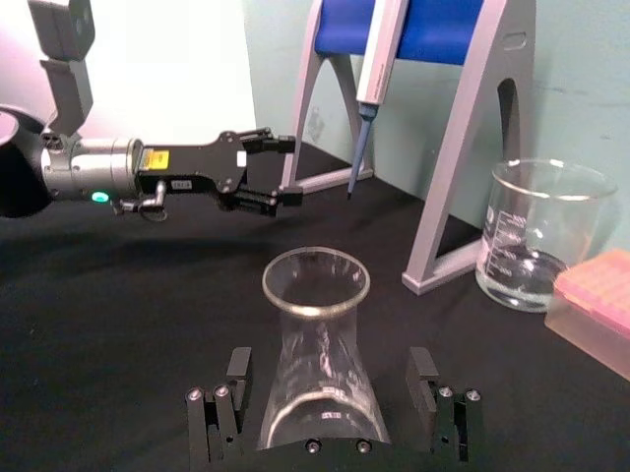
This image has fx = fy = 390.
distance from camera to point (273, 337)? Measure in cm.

It's 33.7 centimeters away.

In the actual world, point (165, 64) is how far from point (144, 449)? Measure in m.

Somewhere around 0.910 meters.

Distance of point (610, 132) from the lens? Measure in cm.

It's 33.8 centimeters away.

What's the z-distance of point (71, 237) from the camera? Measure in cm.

Around 50.8 centimeters.

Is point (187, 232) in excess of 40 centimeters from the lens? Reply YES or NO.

YES.

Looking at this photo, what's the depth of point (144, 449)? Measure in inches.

Estimated at 10.0 inches.

